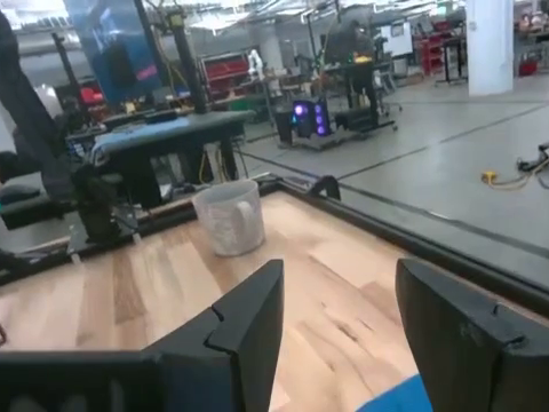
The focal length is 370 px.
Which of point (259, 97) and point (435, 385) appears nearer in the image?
point (435, 385)

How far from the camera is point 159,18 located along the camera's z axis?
4.751ft

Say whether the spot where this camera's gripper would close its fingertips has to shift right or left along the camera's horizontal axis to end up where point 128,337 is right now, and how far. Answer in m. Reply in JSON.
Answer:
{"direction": "left", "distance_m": 0.187}

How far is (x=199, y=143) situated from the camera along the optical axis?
1149 millimetres

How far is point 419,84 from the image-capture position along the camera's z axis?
583.4cm

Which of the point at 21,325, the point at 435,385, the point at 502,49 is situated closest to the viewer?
the point at 435,385

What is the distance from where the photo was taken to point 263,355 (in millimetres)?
81

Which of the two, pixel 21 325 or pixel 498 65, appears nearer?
pixel 21 325

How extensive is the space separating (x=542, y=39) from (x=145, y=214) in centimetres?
319.1

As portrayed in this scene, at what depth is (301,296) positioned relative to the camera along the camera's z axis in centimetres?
43.5

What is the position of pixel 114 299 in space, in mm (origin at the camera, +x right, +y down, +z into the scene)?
(-222, 131, 536)

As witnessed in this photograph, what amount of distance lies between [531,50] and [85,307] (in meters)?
6.868

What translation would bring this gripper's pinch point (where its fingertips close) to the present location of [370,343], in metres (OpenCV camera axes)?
(0.070, 0.109, 0.230)

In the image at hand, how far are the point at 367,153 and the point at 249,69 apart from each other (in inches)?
86.36

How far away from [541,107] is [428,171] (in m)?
2.293

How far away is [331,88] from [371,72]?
0.583m

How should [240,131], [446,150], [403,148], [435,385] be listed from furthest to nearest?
[403,148], [446,150], [240,131], [435,385]

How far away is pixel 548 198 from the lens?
227.4 centimetres

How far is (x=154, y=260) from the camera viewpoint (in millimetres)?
632

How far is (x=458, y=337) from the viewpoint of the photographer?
6.8 cm

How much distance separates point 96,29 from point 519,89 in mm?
5734

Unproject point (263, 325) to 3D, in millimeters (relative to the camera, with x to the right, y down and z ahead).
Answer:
(-2, 26, 80)

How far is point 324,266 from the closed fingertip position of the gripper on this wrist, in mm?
387

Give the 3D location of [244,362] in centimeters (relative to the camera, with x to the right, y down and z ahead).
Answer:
(-0.5, 2.8, 6.7)

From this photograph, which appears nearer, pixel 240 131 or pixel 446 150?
pixel 240 131

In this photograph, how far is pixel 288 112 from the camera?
4.934 meters

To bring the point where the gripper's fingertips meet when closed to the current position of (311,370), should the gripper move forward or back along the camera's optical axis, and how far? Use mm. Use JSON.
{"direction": "forward", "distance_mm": 218}
